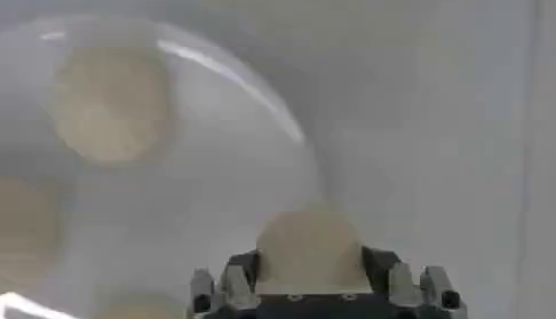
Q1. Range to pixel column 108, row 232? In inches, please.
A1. 11.0 inches

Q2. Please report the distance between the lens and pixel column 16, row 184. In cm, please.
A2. 26.4 centimeters

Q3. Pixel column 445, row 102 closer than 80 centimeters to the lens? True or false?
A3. True

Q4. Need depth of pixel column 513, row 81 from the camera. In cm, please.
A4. 40.9 centimeters

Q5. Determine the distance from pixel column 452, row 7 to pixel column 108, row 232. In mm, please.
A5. 395 millimeters

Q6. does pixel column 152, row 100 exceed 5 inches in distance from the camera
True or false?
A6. True

